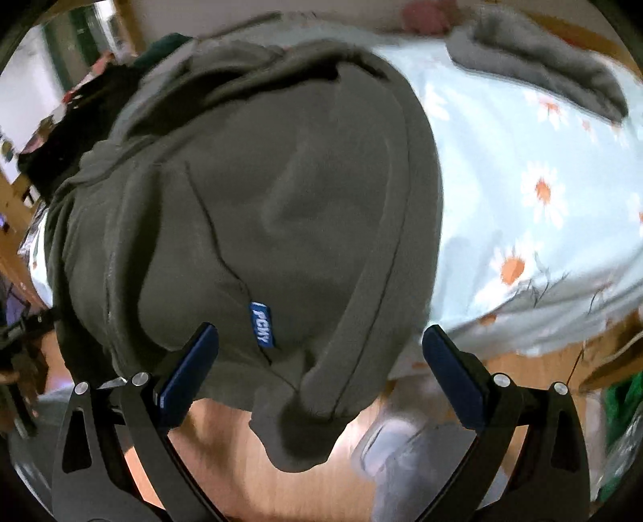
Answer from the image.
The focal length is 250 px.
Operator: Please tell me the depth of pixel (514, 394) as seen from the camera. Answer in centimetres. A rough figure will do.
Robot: About 5 cm.
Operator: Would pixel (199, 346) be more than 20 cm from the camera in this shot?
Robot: No.
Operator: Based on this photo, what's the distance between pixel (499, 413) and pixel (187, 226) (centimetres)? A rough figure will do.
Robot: About 21 cm.
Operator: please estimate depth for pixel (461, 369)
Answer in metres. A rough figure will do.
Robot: About 0.07 m.
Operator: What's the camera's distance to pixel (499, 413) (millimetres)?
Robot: About 47 mm.
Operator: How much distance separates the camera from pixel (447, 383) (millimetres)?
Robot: About 81 mm.
